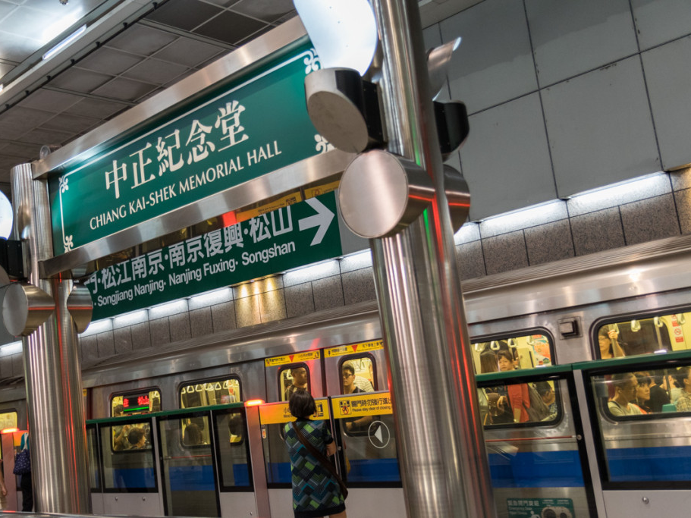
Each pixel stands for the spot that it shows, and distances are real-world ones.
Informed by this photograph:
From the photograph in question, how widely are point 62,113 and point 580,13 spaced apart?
7.34 meters

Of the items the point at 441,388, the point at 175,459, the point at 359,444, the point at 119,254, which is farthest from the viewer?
the point at 175,459

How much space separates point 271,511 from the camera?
636 cm

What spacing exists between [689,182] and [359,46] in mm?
7030

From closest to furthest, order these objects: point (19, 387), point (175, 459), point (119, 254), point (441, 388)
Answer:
point (441, 388) → point (119, 254) → point (175, 459) → point (19, 387)

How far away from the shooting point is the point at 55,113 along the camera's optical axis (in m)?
10.7

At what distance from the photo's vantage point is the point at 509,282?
21.2 feet

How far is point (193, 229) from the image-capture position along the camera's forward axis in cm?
264

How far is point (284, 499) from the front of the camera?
627 centimetres

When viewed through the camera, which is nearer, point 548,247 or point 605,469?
point 605,469

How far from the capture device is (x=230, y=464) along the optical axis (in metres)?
6.57

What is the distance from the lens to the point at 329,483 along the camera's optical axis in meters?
4.61

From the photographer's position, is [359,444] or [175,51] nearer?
[359,444]

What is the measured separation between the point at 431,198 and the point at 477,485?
65 centimetres

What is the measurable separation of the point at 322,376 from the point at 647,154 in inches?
165

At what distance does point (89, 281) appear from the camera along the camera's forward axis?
1285 centimetres

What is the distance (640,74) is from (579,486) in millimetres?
5388

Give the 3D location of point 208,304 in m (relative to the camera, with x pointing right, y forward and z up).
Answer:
(-2.49, 13.10, -0.83)

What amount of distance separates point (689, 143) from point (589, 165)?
106 centimetres

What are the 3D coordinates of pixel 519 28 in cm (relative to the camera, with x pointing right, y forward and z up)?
(211, 880, 279)

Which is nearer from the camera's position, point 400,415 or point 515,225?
point 400,415

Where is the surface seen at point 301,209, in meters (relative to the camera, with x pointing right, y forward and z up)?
(-0.61, 9.94, 0.68)

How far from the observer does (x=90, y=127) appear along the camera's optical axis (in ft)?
37.9
